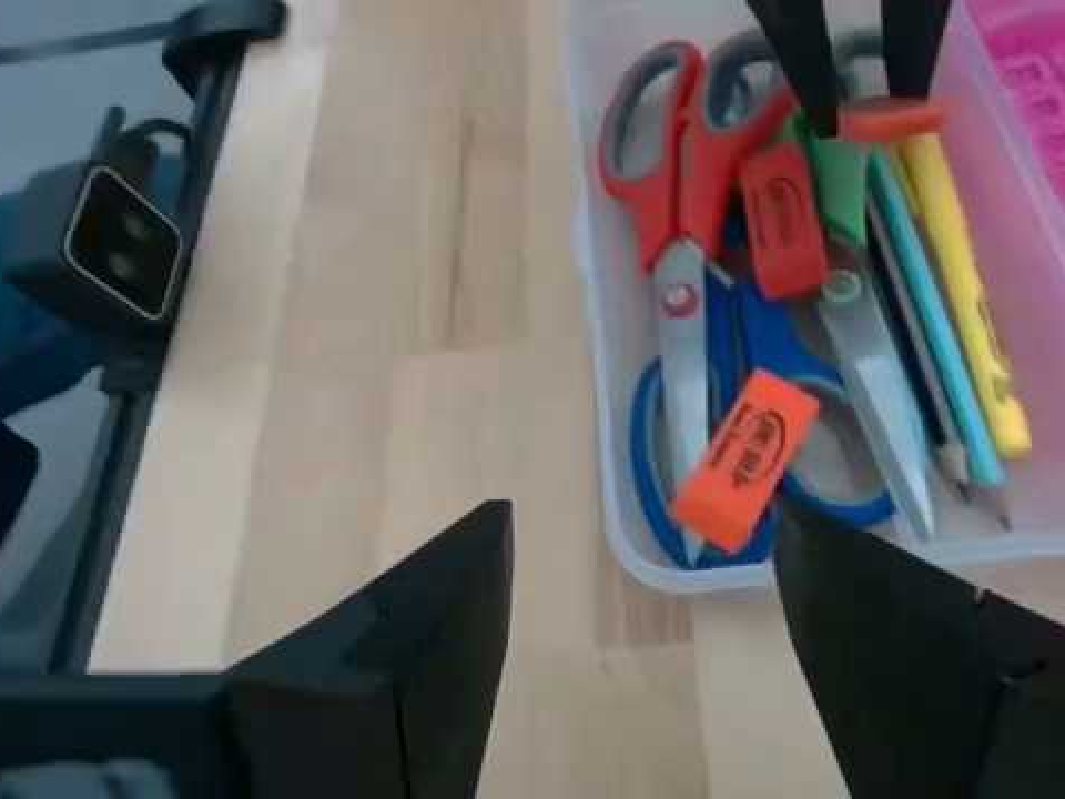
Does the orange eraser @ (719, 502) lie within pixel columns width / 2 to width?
Yes.

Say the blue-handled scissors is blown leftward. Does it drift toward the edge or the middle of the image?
The middle.

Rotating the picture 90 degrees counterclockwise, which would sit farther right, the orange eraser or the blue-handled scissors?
The orange eraser.

